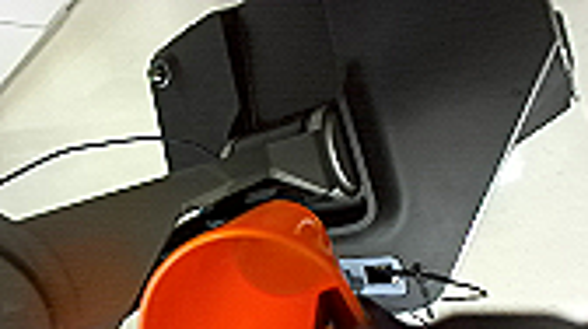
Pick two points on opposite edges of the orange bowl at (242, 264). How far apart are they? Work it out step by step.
True size ≈ 6.6 cm
Opposite edges: (162, 264), (337, 264)
Apparent size = 337 − 162 = 175 px
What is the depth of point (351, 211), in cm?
45.7
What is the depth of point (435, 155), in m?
0.385
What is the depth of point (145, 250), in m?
0.177
